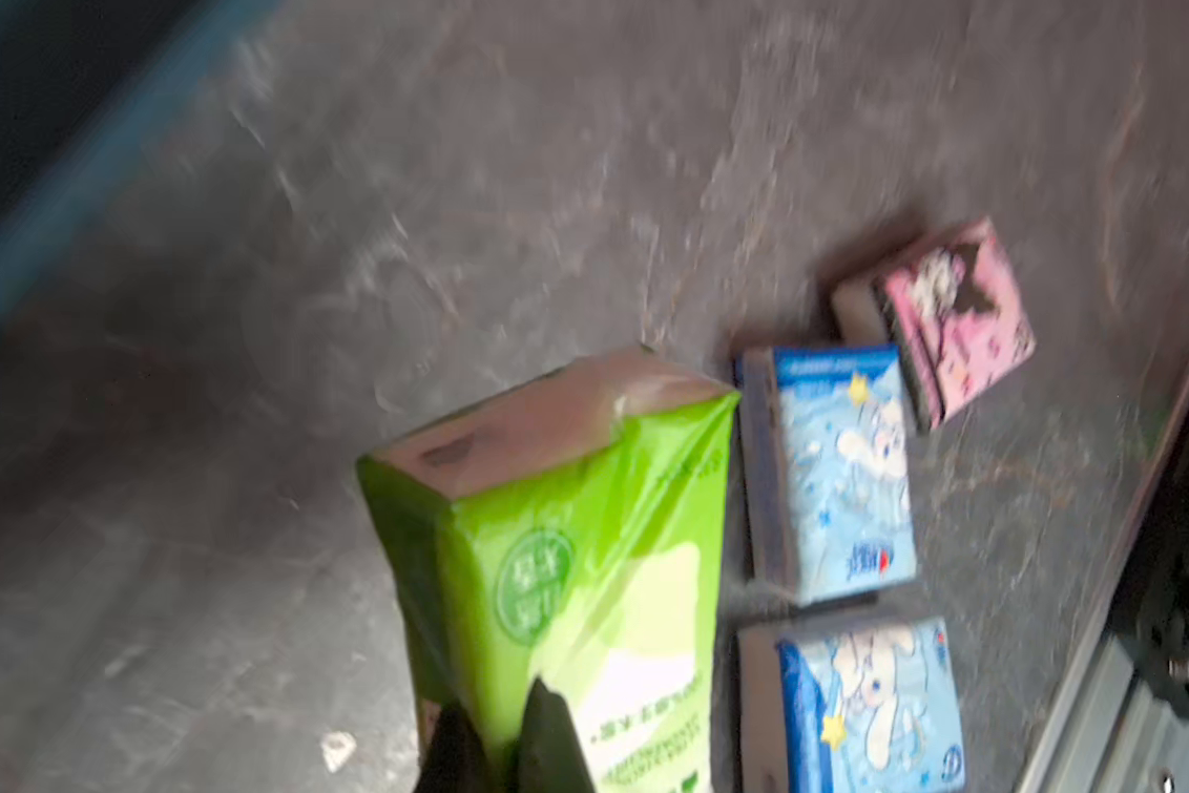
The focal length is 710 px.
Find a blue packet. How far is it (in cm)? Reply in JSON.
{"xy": [848, 689], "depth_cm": 21.5}
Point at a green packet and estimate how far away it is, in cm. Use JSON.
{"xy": [546, 509], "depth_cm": 8.4}
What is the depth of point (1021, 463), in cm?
30.8
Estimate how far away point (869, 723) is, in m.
0.215
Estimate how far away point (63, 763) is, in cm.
15.4
